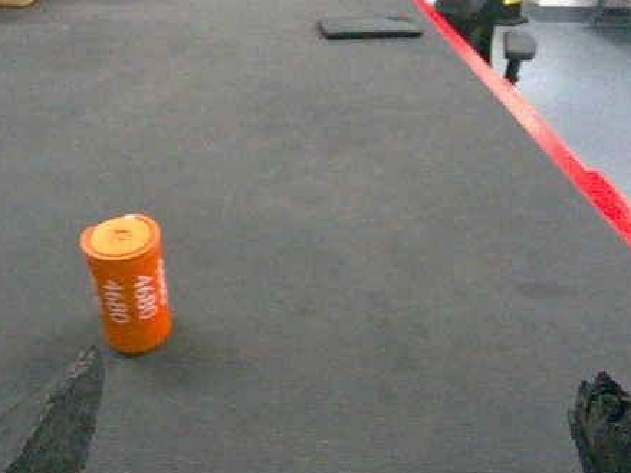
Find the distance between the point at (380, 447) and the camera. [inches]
12.6
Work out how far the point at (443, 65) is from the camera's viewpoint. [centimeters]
88.8
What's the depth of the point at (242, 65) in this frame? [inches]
32.9
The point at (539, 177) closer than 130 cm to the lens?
Yes
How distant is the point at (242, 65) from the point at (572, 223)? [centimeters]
51.1
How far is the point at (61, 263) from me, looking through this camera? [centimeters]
43.0
